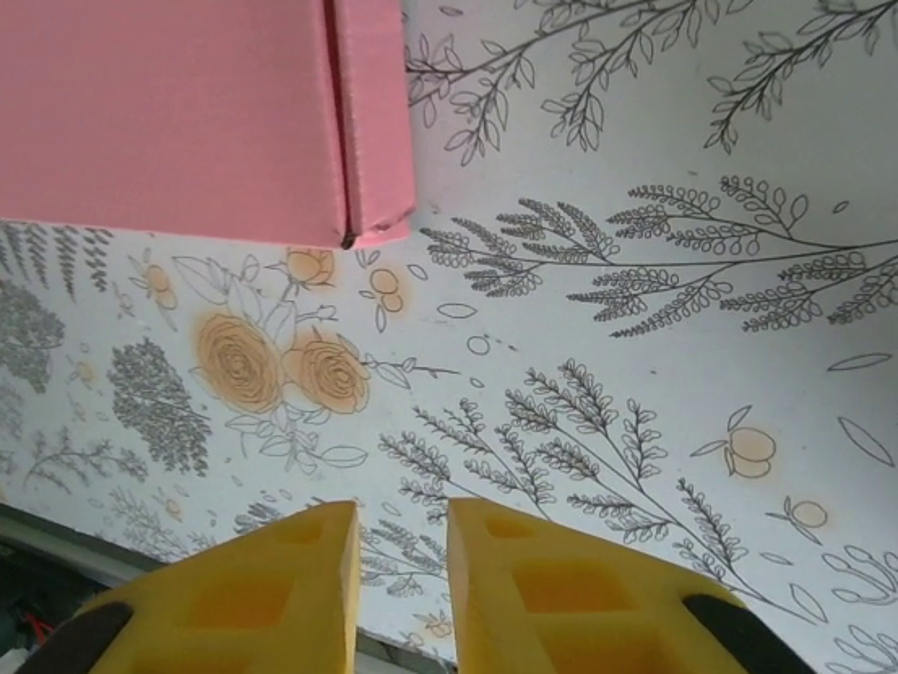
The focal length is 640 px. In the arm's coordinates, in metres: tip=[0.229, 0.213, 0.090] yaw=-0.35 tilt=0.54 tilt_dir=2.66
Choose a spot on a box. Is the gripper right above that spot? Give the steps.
Box: pixel (140, 62)
Spot straight below the gripper: (567, 326)
Offset right in the image: about -0.102 m
Offset up in the image: about 0.064 m
Image right, in the arm's axes = (cos(yaw), sin(yaw)) = (cos(-0.35), sin(-0.35)) = (0.939, -0.343)
Image up, in the arm's axes = (-sin(yaw), cos(yaw)) = (0.343, 0.939)
Move = offset right * image right + offset up * image up = -0.102 * (0.939, -0.343) + 0.064 * (0.343, 0.939) = (-0.074, 0.095) m
New position = tip + move = (0.229, 0.213) + (-0.074, 0.095) = (0.155, 0.308) m
Length of the move = sqrt((-0.074)^2 + 0.095^2) = 0.120 m
Lined up (within 0.02 m)? 0.120 >= 0.02, so no
